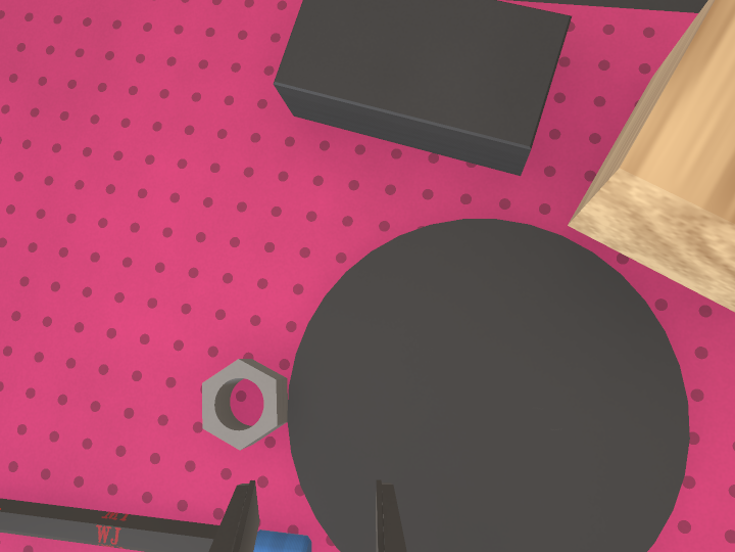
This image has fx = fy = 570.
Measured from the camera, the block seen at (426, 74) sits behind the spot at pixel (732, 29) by 33 mm.
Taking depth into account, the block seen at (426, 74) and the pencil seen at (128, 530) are 134 mm apart.
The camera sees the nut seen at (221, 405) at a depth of 145 mm.
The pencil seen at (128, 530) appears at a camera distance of 142 mm.
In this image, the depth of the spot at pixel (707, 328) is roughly 137 mm.
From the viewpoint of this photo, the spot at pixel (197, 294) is 157 mm away.
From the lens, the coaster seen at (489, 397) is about 138 mm away.
